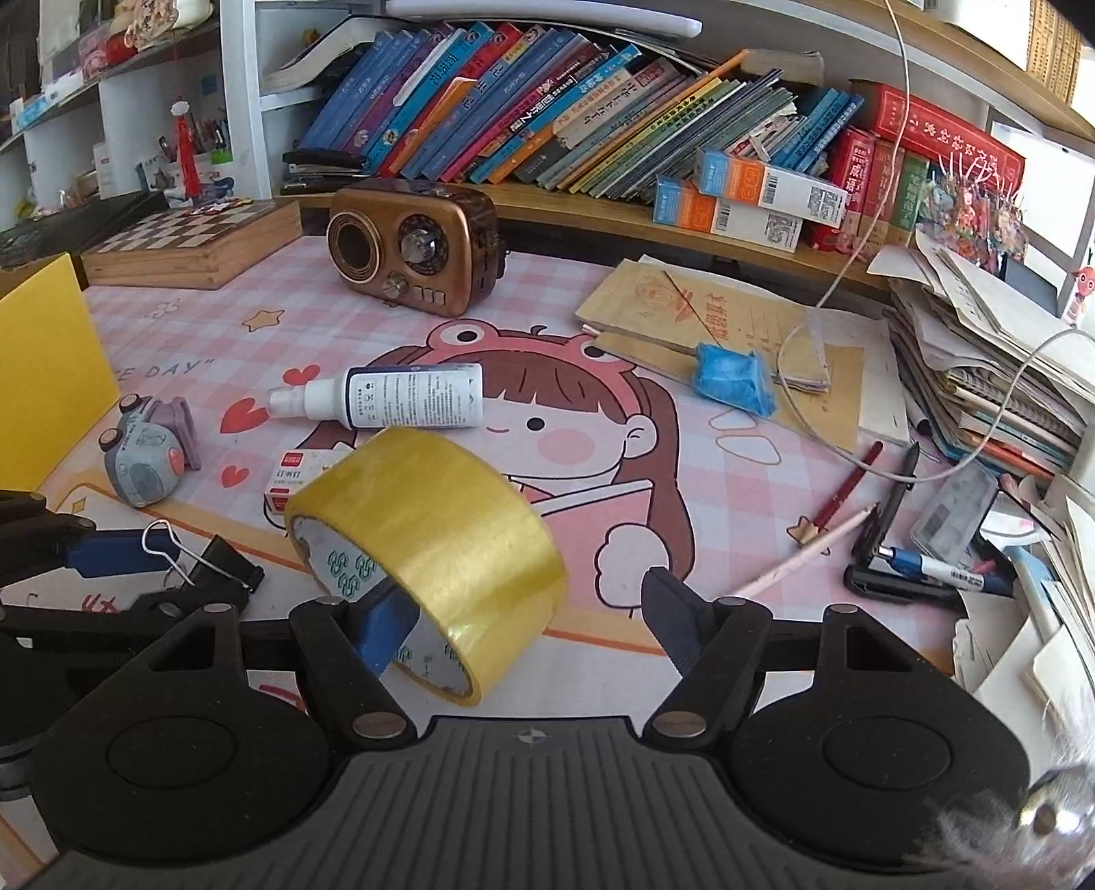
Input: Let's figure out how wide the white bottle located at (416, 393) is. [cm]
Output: 3.0 cm
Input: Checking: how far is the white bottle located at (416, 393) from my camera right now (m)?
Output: 0.249 m
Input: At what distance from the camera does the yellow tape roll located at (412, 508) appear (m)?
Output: 0.129 m
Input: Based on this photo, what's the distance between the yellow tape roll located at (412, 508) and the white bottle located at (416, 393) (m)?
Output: 0.130 m
